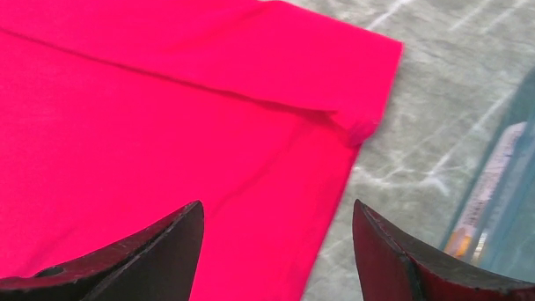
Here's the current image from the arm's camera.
Along the tool axis, the cloth at pixel (161, 90) sits beyond the tool tip by 12 centimetres.
The left-right offset of the cloth at pixel (161, 90) with respect to the end effector is 9 centimetres to the left.
